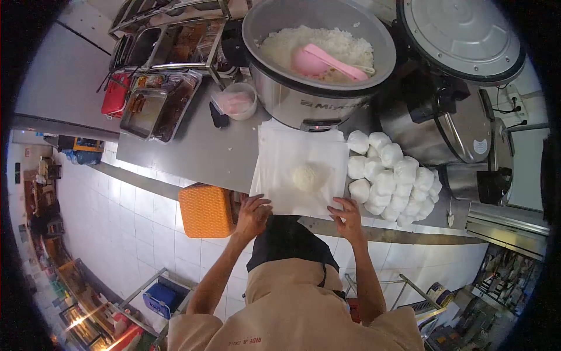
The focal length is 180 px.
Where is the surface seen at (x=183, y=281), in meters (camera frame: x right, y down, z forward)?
(-0.987, 1.034, 1.403)

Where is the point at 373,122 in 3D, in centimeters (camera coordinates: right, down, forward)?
(33.2, -20.6, 56.2)

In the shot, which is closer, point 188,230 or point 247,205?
point 247,205

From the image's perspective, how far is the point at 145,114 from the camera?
1.797 ft

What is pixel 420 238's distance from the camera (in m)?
1.446

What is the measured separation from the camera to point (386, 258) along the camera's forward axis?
1405 millimetres

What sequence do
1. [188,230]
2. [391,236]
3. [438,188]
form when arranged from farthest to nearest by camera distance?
[391,236], [188,230], [438,188]

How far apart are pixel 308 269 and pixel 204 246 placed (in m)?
1.314

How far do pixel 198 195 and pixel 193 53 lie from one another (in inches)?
26.23

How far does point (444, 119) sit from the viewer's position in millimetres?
277

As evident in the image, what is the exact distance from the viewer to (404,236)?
4.639 ft

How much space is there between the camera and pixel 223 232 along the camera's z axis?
86.3cm

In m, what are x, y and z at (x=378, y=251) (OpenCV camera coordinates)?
(0.929, 0.684, 1.425)

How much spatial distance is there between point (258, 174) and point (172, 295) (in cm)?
164.8

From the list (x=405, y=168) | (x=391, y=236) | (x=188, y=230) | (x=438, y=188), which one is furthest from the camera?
(x=391, y=236)

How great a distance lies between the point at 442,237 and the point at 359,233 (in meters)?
2.361

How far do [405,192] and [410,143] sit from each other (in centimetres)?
16.6

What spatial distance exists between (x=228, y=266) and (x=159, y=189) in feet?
4.214

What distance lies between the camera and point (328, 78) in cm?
39.2

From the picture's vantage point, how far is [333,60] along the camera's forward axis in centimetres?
33.0

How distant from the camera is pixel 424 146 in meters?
0.468

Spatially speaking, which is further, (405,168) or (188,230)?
(188,230)
